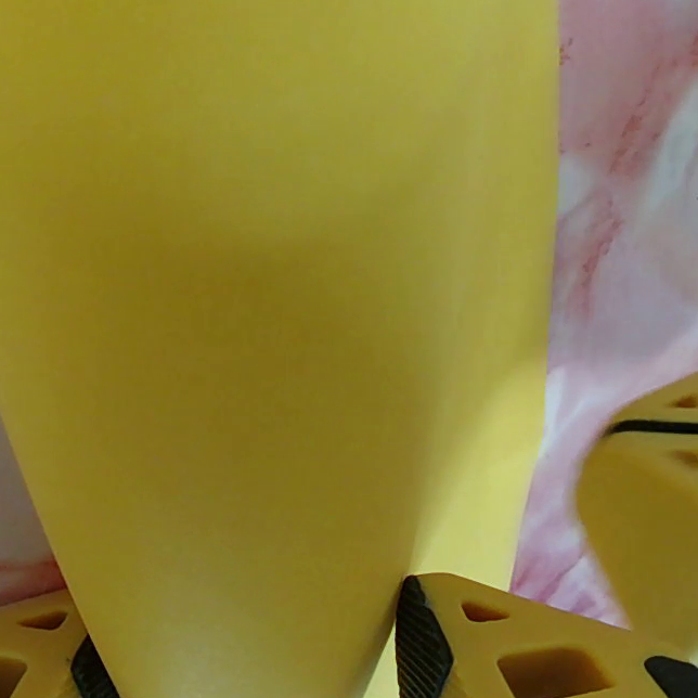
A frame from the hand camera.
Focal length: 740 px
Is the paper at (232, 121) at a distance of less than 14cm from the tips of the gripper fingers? yes
